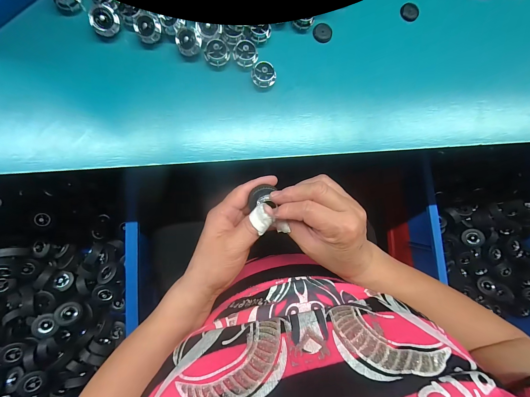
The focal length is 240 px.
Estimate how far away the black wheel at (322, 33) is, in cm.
27.0
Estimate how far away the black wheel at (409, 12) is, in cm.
28.7
